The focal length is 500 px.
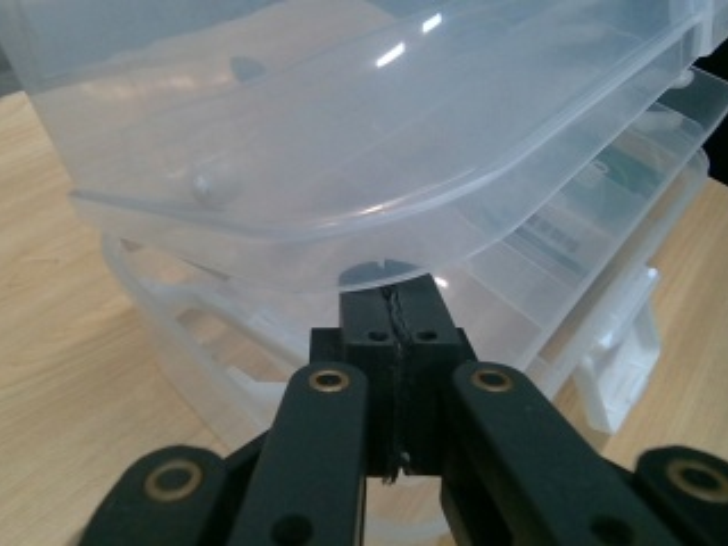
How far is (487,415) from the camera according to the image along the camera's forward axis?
0.066m

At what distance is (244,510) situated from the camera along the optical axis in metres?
0.050

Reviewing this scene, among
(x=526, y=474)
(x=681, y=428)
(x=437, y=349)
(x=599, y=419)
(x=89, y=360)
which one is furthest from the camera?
(x=681, y=428)

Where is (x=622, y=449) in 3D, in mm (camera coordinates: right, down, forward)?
(148, 102, 294)

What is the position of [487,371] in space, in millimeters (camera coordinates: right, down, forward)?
(19, 15, 76)

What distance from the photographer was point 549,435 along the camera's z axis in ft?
0.203

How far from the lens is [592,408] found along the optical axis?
0.236 metres

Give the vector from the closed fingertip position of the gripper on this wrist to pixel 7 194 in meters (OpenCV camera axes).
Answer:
(-0.254, -0.063, 0.218)

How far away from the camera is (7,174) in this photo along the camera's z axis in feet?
1.122

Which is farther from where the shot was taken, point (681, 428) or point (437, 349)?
point (681, 428)

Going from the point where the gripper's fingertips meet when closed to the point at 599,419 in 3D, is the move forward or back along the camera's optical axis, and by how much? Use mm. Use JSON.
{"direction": "forward", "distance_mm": 124}

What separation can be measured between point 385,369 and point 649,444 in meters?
0.284

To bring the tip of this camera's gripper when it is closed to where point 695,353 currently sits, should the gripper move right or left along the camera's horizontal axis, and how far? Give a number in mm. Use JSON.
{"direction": "right", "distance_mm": 222}

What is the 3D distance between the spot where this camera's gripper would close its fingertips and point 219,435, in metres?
0.181

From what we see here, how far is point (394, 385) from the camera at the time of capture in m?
0.084

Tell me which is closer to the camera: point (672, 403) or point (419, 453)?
point (419, 453)

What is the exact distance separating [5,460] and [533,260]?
342 millimetres

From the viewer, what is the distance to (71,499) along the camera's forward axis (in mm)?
227

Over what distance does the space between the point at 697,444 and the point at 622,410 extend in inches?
4.02

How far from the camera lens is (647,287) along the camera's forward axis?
0.241 meters

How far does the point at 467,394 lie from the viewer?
0.231 ft

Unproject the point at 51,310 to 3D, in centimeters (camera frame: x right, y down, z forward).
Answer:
(-18.9, 2.3, 28.4)

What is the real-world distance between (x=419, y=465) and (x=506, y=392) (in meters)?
0.022

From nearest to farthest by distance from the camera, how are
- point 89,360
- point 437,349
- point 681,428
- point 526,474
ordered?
point 526,474, point 437,349, point 89,360, point 681,428

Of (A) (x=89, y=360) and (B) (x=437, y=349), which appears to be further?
(A) (x=89, y=360)

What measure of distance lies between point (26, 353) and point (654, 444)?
0.367 meters
